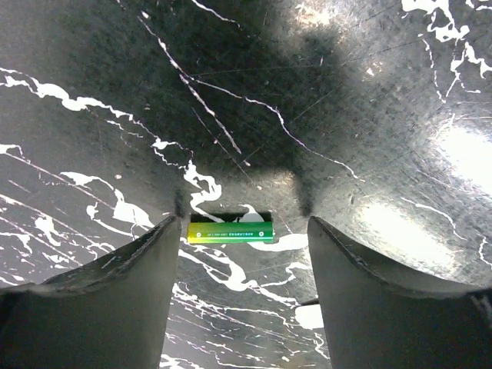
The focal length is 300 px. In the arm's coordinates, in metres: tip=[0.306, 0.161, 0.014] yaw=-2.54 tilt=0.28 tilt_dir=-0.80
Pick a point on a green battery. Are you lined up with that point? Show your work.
Green battery: at (236, 232)
Spot straight below the gripper: (245, 226)
Error right in the picture ≈ -0.005 m
Error up in the picture ≈ -0.002 m
Picture right, in the arm's axes = (cos(yaw), sin(yaw)) = (cos(-2.54), sin(-2.54)) = (-0.824, -0.566)
Picture up, in the arm's axes = (-sin(yaw), cos(yaw)) = (0.566, -0.824)
Move = error right × picture right + error up × picture up = -0.005 × (-0.824, -0.566) + (-0.002) × (0.566, -0.824) = (0.003, 0.004) m
Target = tip + move = (0.306, 0.161) + (0.003, 0.004) = (0.309, 0.165) m
Length of the move = √(0.003² + 0.004²) = 0.005 m
Lined up (within 0.02 m)? 0.005 < 0.02, so yes
